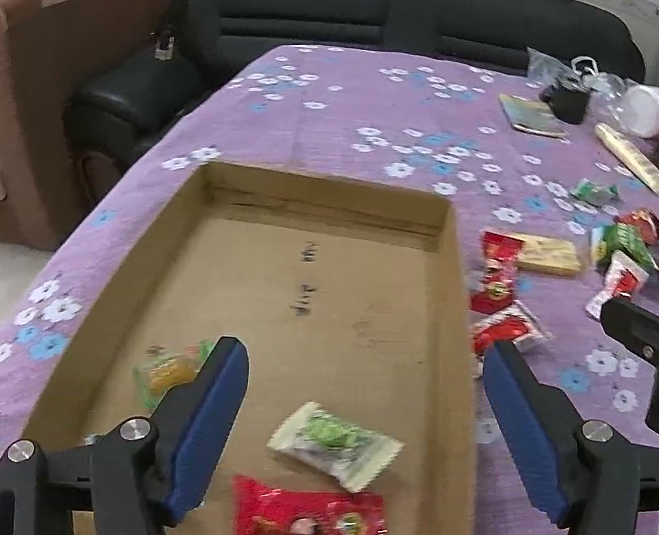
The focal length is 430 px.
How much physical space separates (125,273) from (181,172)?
0.155 m

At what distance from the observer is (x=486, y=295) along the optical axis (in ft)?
0.905

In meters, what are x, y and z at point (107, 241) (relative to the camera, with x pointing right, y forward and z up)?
(-0.175, 0.302, 0.017)

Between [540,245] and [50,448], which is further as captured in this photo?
[540,245]

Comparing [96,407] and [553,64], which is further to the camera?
[553,64]

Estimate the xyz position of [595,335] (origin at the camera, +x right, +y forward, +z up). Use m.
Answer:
(0.191, 0.263, -0.053)

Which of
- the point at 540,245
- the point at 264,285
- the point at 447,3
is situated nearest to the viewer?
the point at 264,285

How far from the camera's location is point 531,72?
110.4cm

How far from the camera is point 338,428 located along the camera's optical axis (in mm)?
191

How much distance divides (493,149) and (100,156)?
1219 millimetres

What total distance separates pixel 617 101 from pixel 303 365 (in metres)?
0.612

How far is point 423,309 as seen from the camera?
0.907 feet

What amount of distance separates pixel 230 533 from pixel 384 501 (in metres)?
0.076

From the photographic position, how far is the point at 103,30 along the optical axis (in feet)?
3.728

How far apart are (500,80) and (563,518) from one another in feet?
2.343

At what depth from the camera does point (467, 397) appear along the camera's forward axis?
19.3 cm

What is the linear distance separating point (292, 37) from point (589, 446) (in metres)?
1.565

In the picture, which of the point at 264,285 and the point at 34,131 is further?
the point at 34,131

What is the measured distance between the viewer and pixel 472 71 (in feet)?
2.094

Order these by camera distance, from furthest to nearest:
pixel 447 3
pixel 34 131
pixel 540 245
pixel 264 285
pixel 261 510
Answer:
pixel 447 3, pixel 34 131, pixel 540 245, pixel 264 285, pixel 261 510

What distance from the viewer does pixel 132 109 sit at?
3.661 ft

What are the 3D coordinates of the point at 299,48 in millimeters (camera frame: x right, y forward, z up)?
(-57, 660, 372)

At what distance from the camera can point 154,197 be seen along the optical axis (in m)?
0.345
